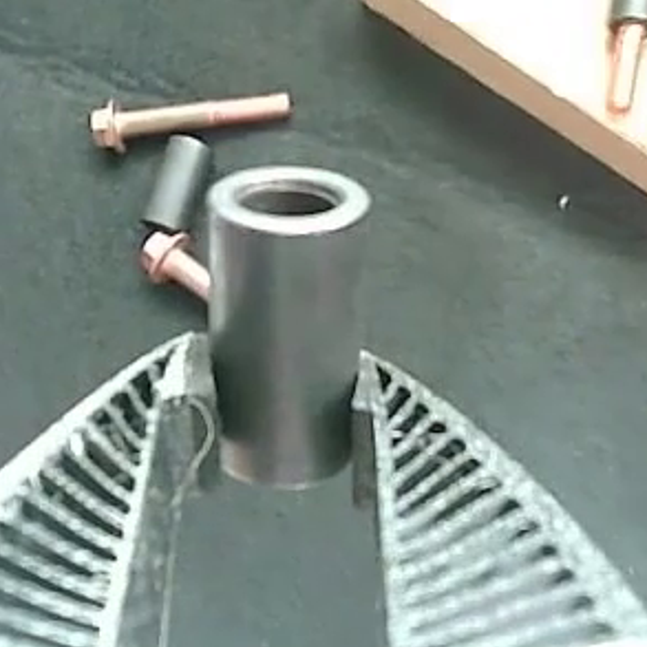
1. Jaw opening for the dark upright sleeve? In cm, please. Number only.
1.9
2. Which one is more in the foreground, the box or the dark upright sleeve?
dark upright sleeve
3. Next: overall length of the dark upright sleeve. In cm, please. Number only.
4.1
